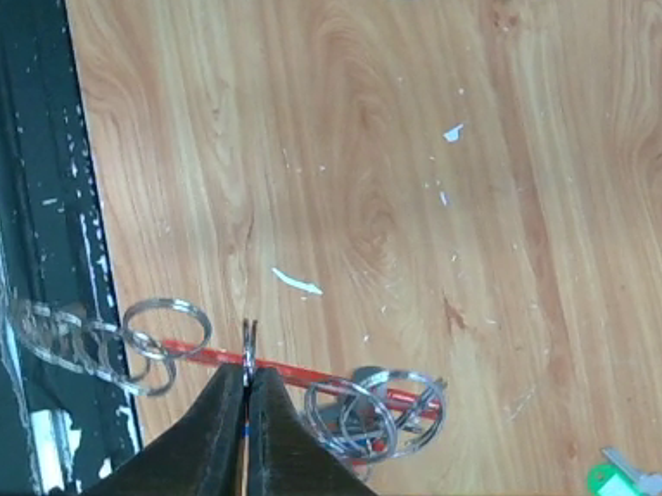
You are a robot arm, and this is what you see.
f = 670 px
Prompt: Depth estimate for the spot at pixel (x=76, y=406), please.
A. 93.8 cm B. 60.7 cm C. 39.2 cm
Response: C

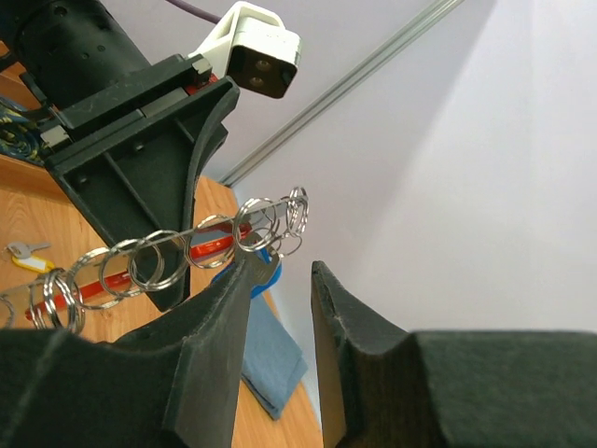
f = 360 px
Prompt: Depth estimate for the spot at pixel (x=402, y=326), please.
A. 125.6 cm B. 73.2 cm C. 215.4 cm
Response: B

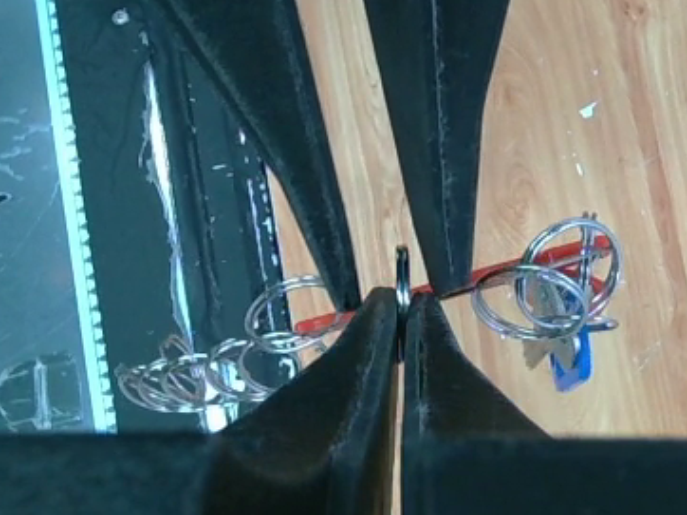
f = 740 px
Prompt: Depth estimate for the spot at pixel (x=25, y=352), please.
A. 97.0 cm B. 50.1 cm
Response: B

